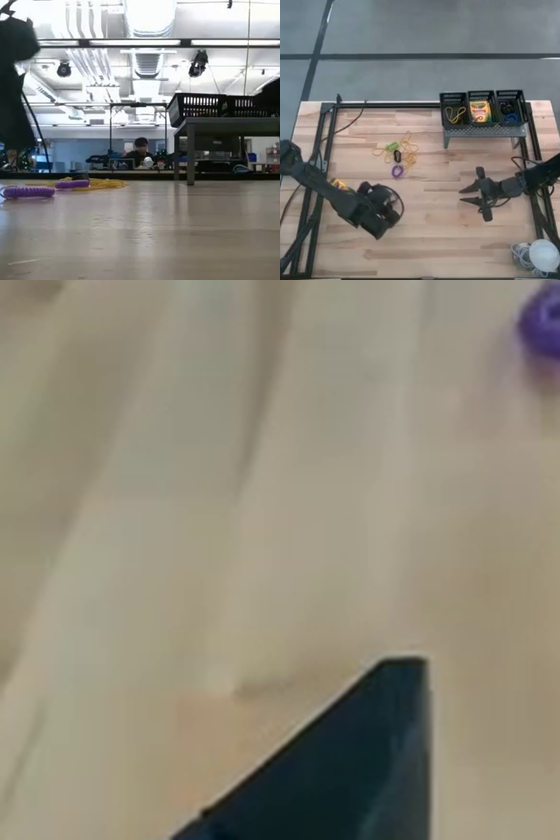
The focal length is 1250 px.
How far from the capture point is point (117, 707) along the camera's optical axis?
11.35 inches

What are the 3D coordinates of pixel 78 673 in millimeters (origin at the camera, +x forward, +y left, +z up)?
(301, 45, -26)

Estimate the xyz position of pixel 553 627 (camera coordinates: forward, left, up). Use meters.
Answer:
(0.277, -0.062, -0.015)

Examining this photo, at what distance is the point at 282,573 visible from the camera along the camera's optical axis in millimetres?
313

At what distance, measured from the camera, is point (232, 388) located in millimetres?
388

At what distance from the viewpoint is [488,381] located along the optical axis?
1.189 ft

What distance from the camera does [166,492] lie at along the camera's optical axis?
0.351 meters

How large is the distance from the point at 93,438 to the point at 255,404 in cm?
4.8

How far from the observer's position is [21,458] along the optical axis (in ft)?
1.252

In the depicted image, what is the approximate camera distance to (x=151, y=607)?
31.3 centimetres

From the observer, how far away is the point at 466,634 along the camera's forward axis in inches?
11.06

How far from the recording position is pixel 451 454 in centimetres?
33.8

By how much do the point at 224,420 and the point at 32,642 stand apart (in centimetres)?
9.6

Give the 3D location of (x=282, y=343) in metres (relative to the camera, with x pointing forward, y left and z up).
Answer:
(0.404, -0.002, 0.069)
